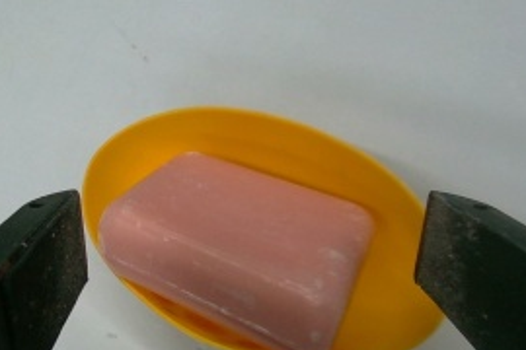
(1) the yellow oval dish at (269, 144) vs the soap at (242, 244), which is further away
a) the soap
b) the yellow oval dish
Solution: b) the yellow oval dish
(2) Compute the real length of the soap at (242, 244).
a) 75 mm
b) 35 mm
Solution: a) 75 mm
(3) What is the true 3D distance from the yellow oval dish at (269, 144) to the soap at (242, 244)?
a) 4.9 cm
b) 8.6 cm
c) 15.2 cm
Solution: a) 4.9 cm
